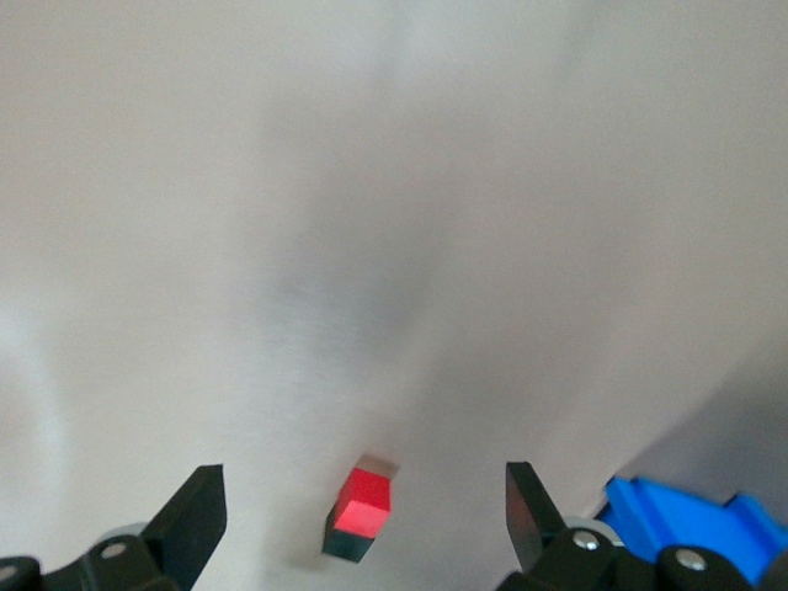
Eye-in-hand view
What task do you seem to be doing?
Possibly stacking or picking up blocks
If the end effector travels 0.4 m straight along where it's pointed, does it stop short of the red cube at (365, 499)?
nope
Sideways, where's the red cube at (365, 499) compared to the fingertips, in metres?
left by 0.013 m
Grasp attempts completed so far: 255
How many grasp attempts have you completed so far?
255 grasp attempts
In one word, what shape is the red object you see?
Cube
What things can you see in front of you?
I can see a small red block on top of a dark green one, a blue plastic object at the right edge, and my two black gripper fingers over a pale surface.
